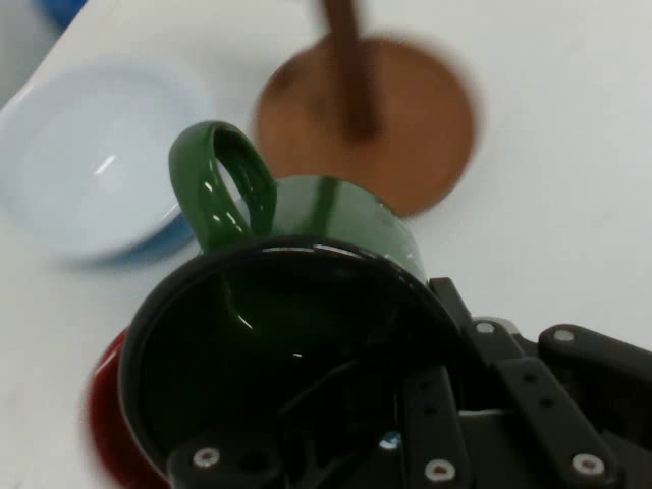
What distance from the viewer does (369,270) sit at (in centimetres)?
14.2

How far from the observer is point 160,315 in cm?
14.4

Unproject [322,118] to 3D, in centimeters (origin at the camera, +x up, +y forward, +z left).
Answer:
(8.3, 40.9, 0.3)

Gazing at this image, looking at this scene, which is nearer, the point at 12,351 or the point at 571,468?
the point at 571,468

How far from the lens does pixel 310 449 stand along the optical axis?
12.2cm

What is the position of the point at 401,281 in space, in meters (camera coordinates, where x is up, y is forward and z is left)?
(-0.009, 0.144, -0.018)

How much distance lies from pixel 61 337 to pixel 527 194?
294 millimetres

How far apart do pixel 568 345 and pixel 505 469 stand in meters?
0.050

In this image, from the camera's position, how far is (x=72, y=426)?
35.2 cm

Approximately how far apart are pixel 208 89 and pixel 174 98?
0.216ft

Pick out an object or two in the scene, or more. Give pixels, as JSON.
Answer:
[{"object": "green mug", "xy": [305, 296]}]

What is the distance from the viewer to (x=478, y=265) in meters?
0.357

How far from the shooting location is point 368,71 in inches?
12.91

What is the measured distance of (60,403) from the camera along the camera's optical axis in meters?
0.359

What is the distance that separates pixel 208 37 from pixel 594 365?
40.3cm

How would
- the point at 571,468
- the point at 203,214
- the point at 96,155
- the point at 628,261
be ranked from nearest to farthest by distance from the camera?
the point at 571,468
the point at 203,214
the point at 628,261
the point at 96,155

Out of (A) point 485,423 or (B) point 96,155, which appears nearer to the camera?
(A) point 485,423

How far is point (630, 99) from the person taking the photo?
0.391m
